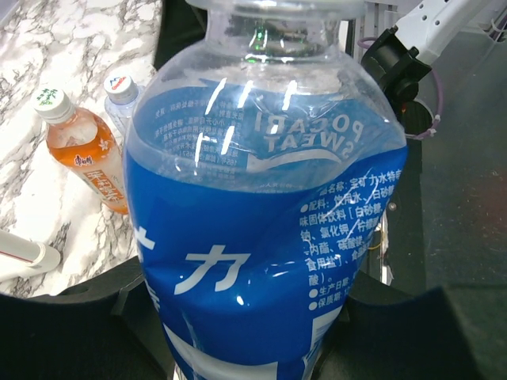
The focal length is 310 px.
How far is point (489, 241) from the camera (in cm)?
46.4
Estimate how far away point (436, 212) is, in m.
0.483
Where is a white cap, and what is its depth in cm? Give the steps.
Position in the image: (51, 103)
Edges: (41, 116), (64, 92)
Span in pixels = √((64 − 41)² + (116 − 92)²) = 33 px
Actual span ≈ 3.0 cm
Depth = focal length × actual span / span in pixels = 310 × 3.0 / 33 = 28.2 cm
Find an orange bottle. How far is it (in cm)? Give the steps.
Position in the image: (80, 140)
Edges: (67, 167), (106, 124)
Span in pixels = √((106 − 67)² + (167 − 124)²) = 58 px
Actual span ≈ 6.2 cm
Depth = focal length × actual span / span in pixels = 310 × 6.2 / 58 = 33.1 cm
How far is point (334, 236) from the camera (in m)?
0.064
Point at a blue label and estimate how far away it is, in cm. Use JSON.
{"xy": [250, 271], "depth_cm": 6.4}
